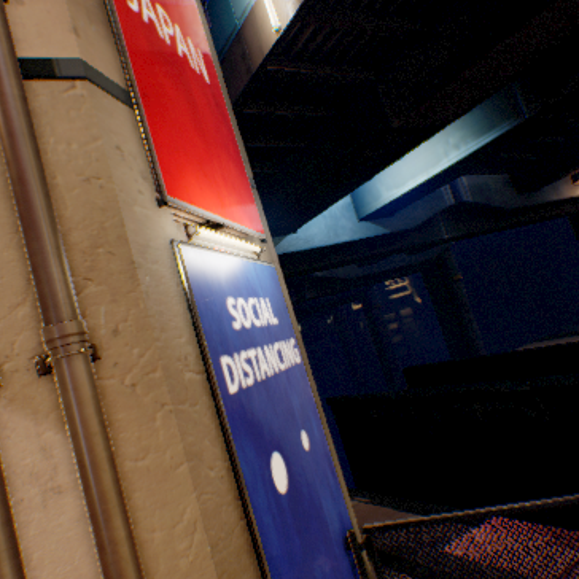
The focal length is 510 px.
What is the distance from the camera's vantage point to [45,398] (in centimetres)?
294

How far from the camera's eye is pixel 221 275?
4649mm

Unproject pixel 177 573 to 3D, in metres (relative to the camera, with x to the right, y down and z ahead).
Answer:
(-0.68, 1.71, 3.07)

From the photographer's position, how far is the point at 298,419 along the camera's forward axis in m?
5.47

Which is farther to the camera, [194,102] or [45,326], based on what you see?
[194,102]

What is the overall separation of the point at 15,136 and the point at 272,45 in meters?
8.57

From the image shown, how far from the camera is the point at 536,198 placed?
29392mm

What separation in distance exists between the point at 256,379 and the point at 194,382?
3.58ft

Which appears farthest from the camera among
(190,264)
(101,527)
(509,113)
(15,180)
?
(509,113)

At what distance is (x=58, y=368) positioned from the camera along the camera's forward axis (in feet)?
8.91

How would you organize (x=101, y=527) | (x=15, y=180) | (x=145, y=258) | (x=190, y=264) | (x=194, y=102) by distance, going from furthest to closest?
(x=194, y=102)
(x=190, y=264)
(x=145, y=258)
(x=15, y=180)
(x=101, y=527)

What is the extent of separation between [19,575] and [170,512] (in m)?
0.91

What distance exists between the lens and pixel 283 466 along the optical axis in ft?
15.2

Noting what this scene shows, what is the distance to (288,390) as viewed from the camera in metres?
5.47

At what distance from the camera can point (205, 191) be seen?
4938 mm

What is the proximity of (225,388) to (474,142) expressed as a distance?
15751mm

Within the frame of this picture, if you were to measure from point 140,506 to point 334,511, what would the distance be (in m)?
3.19

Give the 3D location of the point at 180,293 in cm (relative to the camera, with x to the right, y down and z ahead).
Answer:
(-85, 3, 389)

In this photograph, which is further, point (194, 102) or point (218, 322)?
point (194, 102)

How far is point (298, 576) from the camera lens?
13.8 ft

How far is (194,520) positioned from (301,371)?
10.2ft

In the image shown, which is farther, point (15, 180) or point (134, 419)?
point (134, 419)

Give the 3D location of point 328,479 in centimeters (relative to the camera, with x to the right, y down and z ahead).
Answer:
(43, 215, 583)
